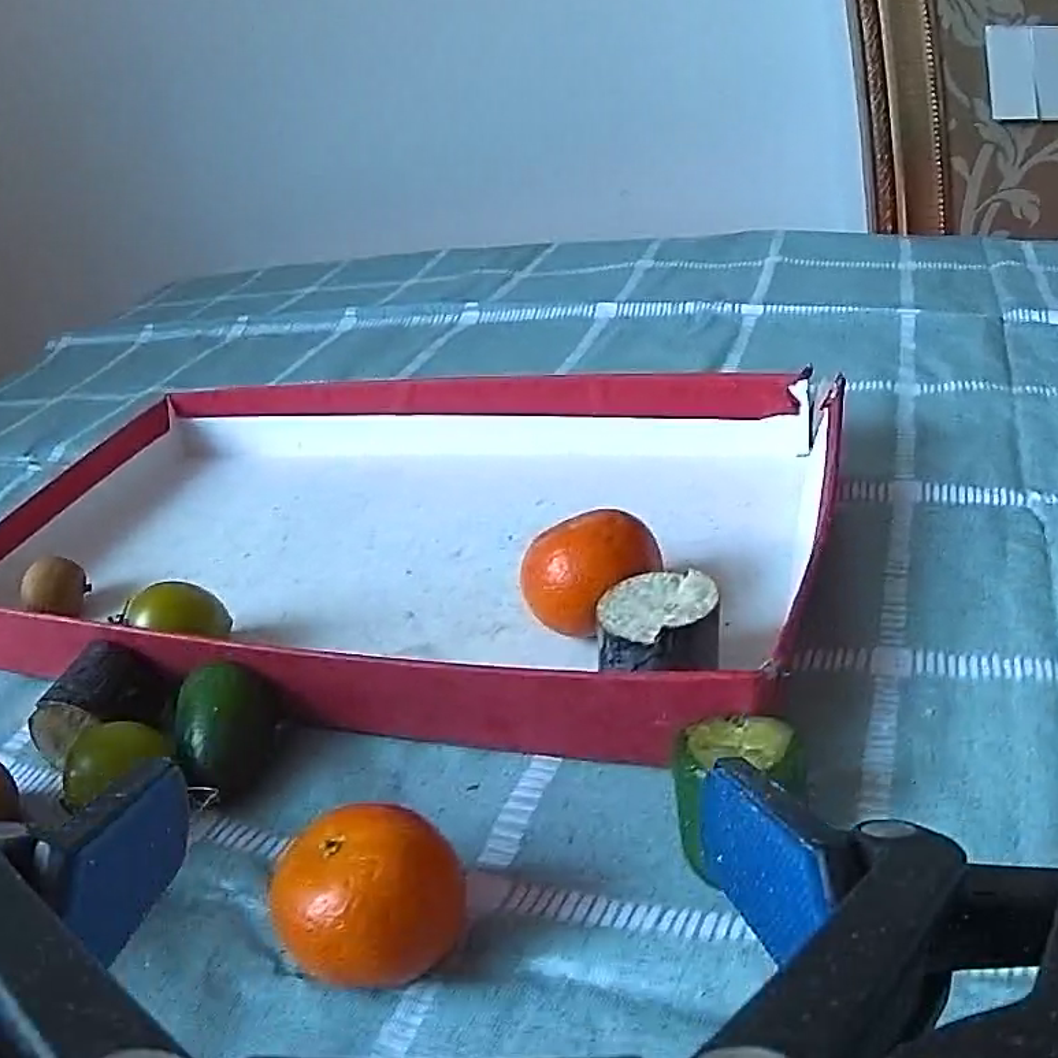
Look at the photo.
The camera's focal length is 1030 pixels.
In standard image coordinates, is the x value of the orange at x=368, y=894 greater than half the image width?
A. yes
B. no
B
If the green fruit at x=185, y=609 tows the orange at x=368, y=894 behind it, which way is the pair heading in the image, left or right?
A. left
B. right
A
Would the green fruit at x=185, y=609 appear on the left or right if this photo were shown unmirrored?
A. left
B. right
A
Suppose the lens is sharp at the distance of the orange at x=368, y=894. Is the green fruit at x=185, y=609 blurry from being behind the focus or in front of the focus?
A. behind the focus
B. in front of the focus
A
